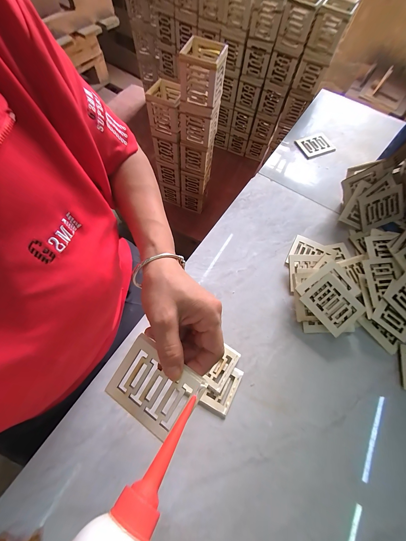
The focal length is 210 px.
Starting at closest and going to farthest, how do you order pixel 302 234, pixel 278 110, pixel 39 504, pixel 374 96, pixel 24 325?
pixel 24 325, pixel 39 504, pixel 302 234, pixel 278 110, pixel 374 96

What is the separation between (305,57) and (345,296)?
614 mm

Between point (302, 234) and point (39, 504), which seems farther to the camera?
point (302, 234)

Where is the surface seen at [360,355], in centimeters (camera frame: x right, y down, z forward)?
(25.8, 14.0, 35.0)

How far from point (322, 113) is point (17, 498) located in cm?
93.1

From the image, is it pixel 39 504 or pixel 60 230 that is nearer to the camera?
pixel 60 230

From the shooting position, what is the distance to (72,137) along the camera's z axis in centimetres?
19.4

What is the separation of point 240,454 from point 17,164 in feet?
1.32

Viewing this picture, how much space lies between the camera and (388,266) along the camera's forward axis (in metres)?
0.36

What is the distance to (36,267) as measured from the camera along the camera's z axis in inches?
6.94

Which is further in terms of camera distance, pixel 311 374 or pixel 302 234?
pixel 302 234

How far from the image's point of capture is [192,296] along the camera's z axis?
7.47 inches

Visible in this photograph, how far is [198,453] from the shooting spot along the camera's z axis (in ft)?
0.95

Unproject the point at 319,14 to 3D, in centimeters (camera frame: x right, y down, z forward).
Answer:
(25.6, -56.3, 46.8)

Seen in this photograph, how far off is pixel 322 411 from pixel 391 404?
4.19 inches

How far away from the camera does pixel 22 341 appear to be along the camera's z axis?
0.18 metres

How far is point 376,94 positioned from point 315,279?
66.79 inches

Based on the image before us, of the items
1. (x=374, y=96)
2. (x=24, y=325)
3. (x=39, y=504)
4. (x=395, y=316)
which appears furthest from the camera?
(x=374, y=96)

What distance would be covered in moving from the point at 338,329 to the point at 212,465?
27.0 cm

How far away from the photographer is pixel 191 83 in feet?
1.30

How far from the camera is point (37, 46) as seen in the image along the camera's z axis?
14.6cm

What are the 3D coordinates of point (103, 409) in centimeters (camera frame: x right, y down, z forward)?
(-14.4, 20.1, 30.8)

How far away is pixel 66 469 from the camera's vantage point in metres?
0.28
